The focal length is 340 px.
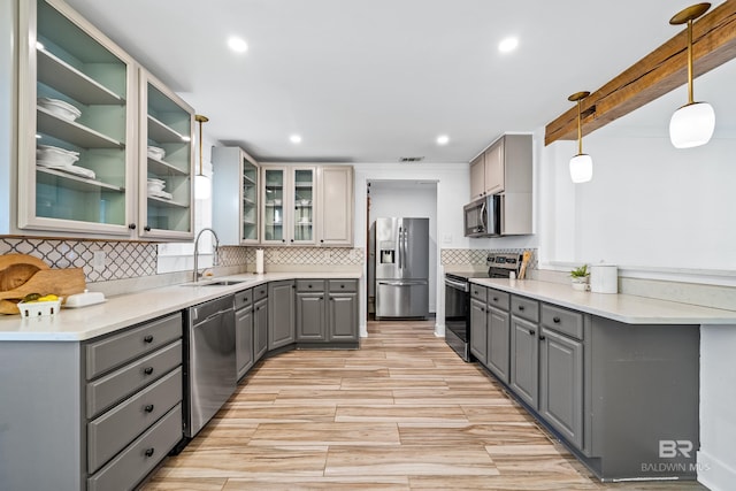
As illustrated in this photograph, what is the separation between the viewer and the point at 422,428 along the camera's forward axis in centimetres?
225

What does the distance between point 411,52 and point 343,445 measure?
243 centimetres

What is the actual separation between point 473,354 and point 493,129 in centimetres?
232

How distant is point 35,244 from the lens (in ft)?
5.86

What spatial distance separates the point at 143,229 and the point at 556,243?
11.2 ft

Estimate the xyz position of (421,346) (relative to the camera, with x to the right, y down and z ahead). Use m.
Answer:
(0.65, 1.24, 4.14)

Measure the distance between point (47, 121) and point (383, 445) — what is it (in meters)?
2.40

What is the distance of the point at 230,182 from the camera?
3775 mm

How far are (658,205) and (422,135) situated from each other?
7.63 feet

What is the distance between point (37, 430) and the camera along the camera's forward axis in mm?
1250

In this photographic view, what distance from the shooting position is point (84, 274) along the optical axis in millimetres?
2012

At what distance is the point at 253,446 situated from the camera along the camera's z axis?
2049mm

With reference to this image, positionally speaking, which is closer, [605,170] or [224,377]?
[224,377]

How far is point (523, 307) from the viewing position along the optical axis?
2.46 m

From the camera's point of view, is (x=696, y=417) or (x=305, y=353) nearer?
(x=696, y=417)

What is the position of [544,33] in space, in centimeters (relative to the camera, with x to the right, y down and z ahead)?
(99, -118, 189)

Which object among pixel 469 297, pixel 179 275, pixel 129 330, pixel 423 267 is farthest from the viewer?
pixel 423 267

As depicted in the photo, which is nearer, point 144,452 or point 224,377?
point 144,452

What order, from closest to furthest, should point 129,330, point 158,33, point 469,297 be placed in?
point 129,330 → point 158,33 → point 469,297

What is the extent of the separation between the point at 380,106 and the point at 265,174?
2.10 metres

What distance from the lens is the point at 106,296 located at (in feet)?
7.22

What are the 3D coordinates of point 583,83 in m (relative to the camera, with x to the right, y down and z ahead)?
(1.57, -1.18, 2.46)

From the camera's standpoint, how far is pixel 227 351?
2477 millimetres
